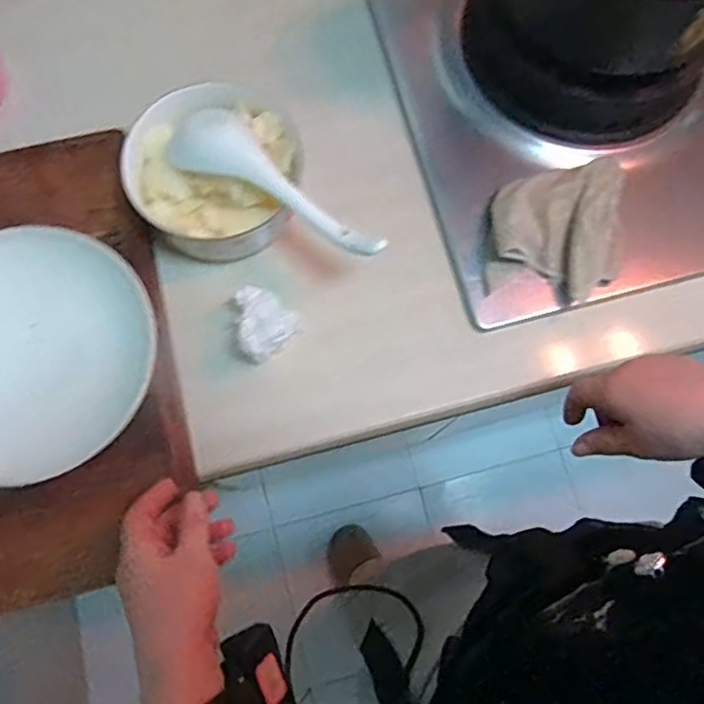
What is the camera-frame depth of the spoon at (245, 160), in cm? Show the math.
Opposite edges: (170, 139), (387, 243)
True size across the line of sight: about 20.1 cm
Size in the image = sqrt((387 - 170)^2 + (243 - 139)^2) = 241 px
Focal length: about 640 px
Distance = focal length * true size / size in the image = 640 * 20.1 / 241 = 53.4 cm
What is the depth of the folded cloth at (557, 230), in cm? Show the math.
Opposite edges: (562, 170), (562, 305)
True size across the line of sight: about 12.1 cm
Size in the image = 305 - 170 = 135 px
Distance = focal length * true size / size in the image = 640 * 12.1 / 135 = 57.4 cm
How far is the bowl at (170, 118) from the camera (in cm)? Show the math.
Opposite edges: (120, 170), (302, 170)
True size across the line of sight: about 16.0 cm
Size in the image = 302 - 120 = 182 px
Distance = focal length * true size / size in the image = 640 * 16.0 / 182 = 56.3 cm
